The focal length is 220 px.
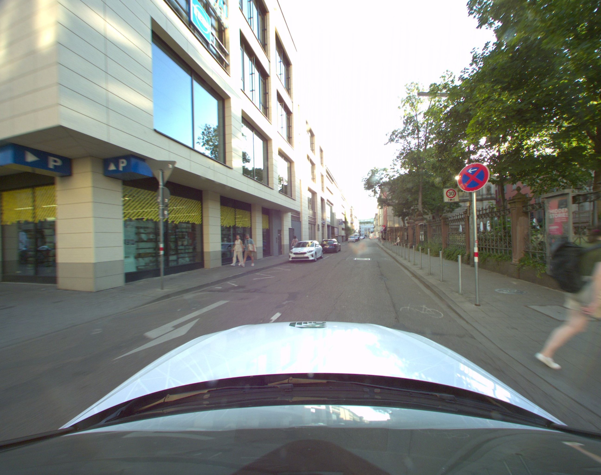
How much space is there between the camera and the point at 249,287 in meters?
7.33

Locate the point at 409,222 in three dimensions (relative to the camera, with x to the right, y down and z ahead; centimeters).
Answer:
(1128, -148, 2423)

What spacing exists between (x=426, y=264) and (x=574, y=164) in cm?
613

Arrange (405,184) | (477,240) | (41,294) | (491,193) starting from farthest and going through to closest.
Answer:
1. (491,193)
2. (405,184)
3. (477,240)
4. (41,294)

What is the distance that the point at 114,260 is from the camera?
22.4ft

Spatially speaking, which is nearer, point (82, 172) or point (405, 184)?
point (82, 172)

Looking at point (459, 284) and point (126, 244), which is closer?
point (459, 284)

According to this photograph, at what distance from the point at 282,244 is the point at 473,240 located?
14131 millimetres

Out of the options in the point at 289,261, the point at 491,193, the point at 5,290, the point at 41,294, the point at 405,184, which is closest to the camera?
the point at 41,294

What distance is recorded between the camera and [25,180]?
302 inches

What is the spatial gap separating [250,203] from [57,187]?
30.0 feet

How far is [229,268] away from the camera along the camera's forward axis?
11.1 meters

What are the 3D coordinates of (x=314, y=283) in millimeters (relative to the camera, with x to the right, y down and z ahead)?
(337, 1577, 7587)

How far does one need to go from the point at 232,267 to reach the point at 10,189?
8251 mm

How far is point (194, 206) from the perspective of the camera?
35.5ft

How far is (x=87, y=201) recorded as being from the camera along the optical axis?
21.2 feet

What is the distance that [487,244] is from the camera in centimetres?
958

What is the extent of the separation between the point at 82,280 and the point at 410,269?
11.6 meters

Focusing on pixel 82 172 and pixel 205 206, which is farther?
pixel 205 206

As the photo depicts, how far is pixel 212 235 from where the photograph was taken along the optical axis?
37.0 ft

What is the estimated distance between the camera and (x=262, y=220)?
16.5m

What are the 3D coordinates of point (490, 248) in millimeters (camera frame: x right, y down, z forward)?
(7669, 497, 9275)

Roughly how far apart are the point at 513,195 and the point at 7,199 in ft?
56.8
